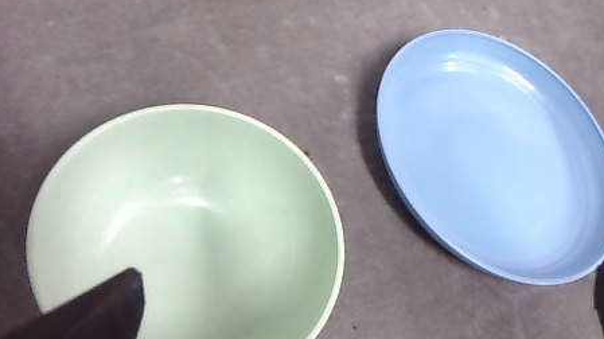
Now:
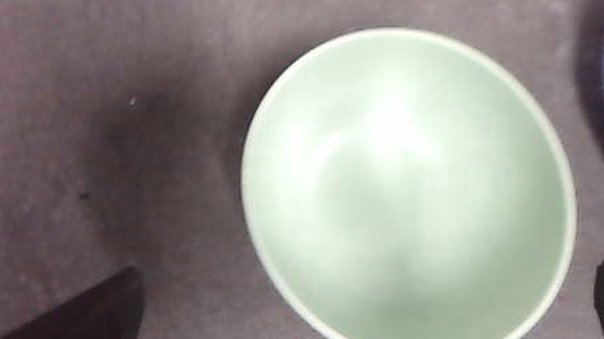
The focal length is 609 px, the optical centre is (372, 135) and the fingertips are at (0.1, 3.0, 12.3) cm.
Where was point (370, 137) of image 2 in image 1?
[165, 204]
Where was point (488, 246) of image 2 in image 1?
[280, 287]
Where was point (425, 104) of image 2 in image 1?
[216, 168]
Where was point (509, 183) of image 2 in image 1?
[293, 229]
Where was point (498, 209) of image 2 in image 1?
[286, 253]
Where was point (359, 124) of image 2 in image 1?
[153, 193]
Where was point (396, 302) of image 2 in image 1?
out of view
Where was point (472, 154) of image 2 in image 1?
[262, 208]
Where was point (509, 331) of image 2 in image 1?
out of view
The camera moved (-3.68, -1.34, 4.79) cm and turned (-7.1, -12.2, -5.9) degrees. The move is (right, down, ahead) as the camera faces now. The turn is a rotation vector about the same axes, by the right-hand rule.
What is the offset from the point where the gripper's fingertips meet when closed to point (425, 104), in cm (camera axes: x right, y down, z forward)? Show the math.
Same point in image 1: (216, 168)
Lens distortion: small
Without the rotation = (216, 168) rotated by (7.1, 12.2, 5.9) degrees = (350, 83)
Disparity in x = 350 - 425 = -75 px
Pixels from centre = 350 - 372 = -22 px
Depth = (focal length * move right - pixels from centre * move ahead) / disparity = (609 * (-3.68) - (-22) * 4.79) / (-75) = (-2241.12 - (-105.38)) / (-75) = -2135.74 / (-75) = 28.5 cm
Right of the camera = (x - centre x) * depth / focal length = (425 - 372) * 28.5 / 609 = 2.5 cm
Down from the camera = (y - centre y) * depth / focal length = (104 - 135) * 28.5 / 609 = -1.5 cm
Offset = (right, down, depth) - fingertips = (2.5, -1.5, 28.5) - (0.1, 3.0, 12.3) = (2.4, -4.5, 16.2) cm
Is that point where the fingertips would close? no
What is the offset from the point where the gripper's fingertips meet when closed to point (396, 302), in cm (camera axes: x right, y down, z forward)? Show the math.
Same point in image 1: out of view, so can't triangulate
Estimated depth: about 26.9 cm
Right of the camera = (x - centre x) * depth / focal length = (396 - 372) * 26.9 / 609 = 1.1 cm
Down from the camera = (y - centre y) * depth / focal length = (302 - 135) * 26.9 / 609 = 7.4 cm
Offset = (right, down, depth) - fingertips = (1.1, 7.4, 26.9) - (0.1, 3.0, 12.3) = (1.0, 4.4, 14.6) cm
Is that point where the fingertips would close? no
